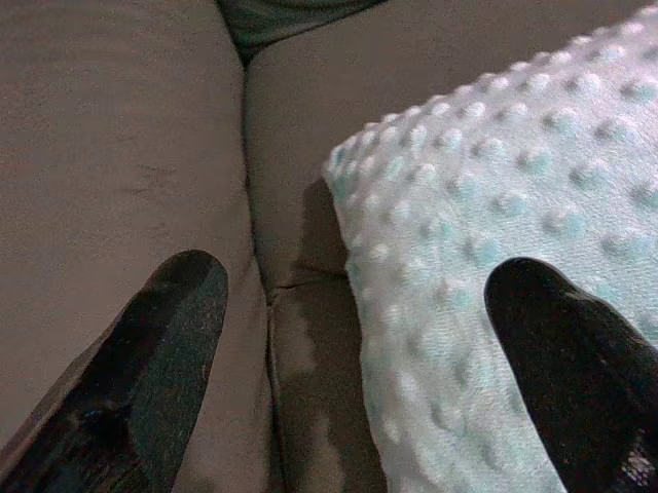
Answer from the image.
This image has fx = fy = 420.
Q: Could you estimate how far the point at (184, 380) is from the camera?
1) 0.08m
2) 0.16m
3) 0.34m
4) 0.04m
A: 1) 0.08m
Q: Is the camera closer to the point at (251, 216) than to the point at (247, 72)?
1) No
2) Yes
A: 2) Yes
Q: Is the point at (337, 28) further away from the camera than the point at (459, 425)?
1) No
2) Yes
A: 2) Yes
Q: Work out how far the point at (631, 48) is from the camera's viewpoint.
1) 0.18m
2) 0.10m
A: 1) 0.18m
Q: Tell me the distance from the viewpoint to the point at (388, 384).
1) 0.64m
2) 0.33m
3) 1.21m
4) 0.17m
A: 4) 0.17m
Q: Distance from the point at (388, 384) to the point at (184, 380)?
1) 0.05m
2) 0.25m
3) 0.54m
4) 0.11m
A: 4) 0.11m
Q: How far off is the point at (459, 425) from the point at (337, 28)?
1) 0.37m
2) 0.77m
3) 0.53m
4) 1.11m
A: 1) 0.37m
